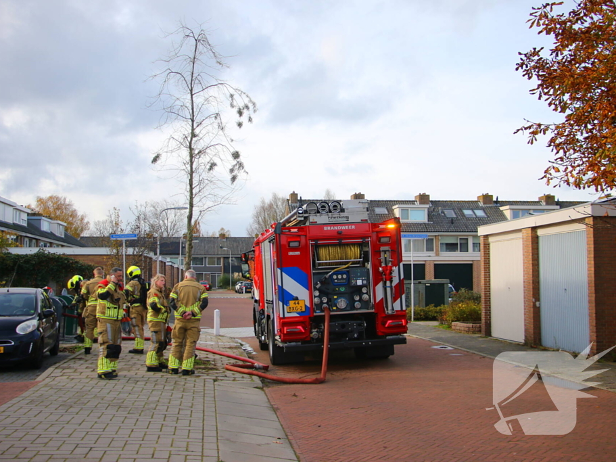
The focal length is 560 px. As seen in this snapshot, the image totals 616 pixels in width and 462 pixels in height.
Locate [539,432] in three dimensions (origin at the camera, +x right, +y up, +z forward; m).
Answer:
(2.61, -2.28, 6.35)

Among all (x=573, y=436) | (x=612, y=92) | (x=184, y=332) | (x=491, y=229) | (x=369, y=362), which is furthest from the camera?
(x=491, y=229)

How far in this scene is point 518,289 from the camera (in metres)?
14.2

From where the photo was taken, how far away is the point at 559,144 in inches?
325

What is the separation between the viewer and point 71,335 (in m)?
15.7

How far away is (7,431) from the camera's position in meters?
5.69

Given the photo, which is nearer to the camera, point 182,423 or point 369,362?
point 182,423

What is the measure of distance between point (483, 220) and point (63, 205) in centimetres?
5050

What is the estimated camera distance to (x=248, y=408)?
759 centimetres

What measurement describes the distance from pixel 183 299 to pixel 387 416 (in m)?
4.01

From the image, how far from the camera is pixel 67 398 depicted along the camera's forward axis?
7.38m

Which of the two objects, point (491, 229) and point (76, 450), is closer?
point (76, 450)

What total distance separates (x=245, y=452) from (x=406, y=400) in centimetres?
335

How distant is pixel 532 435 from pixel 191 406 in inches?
162

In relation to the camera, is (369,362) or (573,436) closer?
(573,436)

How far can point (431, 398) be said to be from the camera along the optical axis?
8287 millimetres

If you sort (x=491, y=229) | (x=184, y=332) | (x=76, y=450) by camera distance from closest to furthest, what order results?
(x=76, y=450)
(x=184, y=332)
(x=491, y=229)

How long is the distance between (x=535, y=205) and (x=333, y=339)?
4775cm

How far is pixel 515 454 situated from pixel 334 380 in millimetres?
4726

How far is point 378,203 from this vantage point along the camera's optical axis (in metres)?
53.0

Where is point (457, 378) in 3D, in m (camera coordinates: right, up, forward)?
(2.62, -2.59, 9.84)

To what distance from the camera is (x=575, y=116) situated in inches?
313

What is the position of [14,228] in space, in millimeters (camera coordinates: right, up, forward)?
(-22736, 155, 43053)
